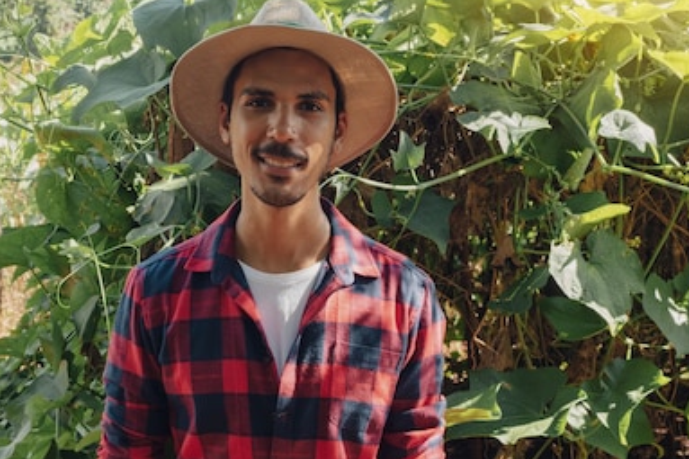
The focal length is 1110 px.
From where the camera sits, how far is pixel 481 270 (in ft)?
7.34

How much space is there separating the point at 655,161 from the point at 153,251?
948mm

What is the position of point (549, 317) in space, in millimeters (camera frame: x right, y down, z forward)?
(353, 152, 1952)

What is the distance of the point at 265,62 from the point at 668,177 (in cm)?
86

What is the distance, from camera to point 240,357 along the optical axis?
1552 mm

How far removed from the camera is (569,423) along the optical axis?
1.93 m

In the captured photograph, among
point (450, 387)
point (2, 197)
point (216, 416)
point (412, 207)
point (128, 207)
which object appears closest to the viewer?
point (216, 416)

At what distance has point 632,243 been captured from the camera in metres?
2.16

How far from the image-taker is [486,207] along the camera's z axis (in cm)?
210

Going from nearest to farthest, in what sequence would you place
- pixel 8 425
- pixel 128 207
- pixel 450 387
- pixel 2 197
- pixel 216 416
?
pixel 216 416
pixel 128 207
pixel 450 387
pixel 8 425
pixel 2 197

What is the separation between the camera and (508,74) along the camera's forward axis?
6.30 feet

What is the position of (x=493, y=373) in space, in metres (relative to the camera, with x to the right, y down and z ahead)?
(0.26, 0.25, 1.99)

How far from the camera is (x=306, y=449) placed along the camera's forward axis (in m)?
1.54

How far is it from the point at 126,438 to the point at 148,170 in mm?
796

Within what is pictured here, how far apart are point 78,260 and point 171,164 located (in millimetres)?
363

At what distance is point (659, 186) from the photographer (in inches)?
83.5

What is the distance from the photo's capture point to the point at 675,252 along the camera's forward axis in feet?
7.08

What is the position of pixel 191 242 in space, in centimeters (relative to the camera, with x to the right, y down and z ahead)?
(-23, 2, 166)

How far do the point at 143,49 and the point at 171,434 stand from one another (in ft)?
2.89

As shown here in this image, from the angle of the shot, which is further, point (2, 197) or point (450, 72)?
point (2, 197)

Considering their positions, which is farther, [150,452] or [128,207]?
[128,207]

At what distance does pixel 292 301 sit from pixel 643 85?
811 millimetres

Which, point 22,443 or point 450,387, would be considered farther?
point 450,387
